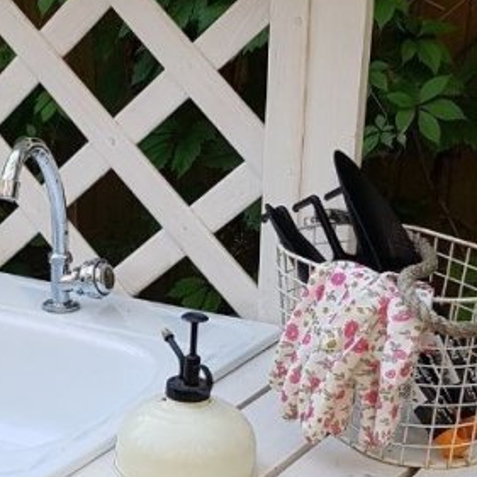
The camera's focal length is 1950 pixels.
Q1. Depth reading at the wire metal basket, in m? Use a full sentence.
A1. The wire metal basket appears at a camera distance of 1.87 m.

